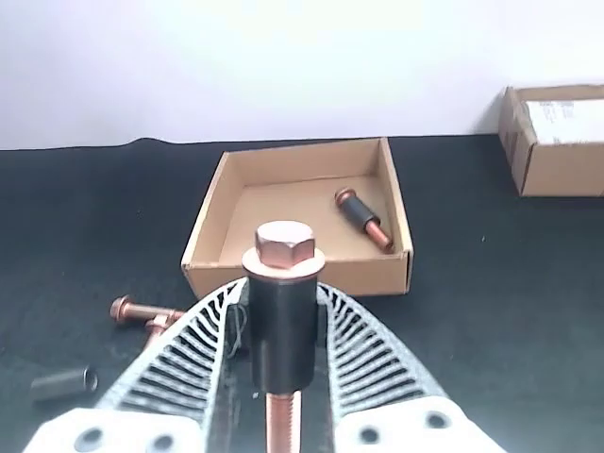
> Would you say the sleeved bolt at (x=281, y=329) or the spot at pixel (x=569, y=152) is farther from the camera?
The spot at pixel (x=569, y=152).
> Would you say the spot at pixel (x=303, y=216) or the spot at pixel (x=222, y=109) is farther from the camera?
The spot at pixel (x=222, y=109).
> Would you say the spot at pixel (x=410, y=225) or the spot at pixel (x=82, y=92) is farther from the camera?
The spot at pixel (x=82, y=92).
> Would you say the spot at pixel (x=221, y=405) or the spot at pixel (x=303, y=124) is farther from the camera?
The spot at pixel (x=303, y=124).
